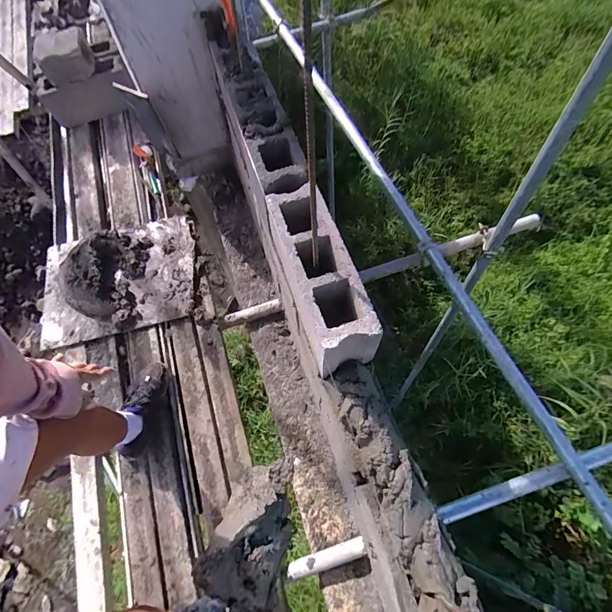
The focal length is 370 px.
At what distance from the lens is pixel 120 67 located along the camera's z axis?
1670 millimetres

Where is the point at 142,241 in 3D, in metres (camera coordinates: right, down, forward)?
(-0.628, -0.248, 1.441)

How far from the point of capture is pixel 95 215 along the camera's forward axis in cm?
154.5

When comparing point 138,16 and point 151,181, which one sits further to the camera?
point 151,181

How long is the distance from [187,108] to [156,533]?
142.9 centimetres

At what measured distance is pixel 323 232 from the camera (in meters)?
0.805

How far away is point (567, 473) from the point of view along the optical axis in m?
1.008

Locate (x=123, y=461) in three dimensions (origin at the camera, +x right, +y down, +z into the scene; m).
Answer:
(-0.525, 0.446, 1.073)

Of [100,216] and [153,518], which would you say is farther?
[100,216]

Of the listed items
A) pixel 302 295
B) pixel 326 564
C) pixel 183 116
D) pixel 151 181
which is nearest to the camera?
pixel 302 295

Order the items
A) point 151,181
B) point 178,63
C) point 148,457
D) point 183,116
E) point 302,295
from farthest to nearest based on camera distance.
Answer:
point 151,181 > point 183,116 > point 178,63 > point 148,457 > point 302,295

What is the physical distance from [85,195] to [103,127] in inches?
14.32

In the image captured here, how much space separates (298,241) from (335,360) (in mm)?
260

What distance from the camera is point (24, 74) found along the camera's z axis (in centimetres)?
191.8

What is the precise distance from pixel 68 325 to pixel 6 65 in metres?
1.462

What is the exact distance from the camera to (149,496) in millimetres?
1049

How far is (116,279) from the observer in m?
1.345

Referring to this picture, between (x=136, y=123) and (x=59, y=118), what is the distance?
1.094 ft

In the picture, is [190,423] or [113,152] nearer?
[190,423]

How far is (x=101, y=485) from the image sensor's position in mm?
1051

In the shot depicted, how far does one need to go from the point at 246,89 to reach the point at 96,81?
1.077 metres

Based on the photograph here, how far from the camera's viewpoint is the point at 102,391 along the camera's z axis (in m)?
1.182

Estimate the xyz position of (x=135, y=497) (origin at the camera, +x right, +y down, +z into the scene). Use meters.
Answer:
(-0.478, 0.535, 1.048)
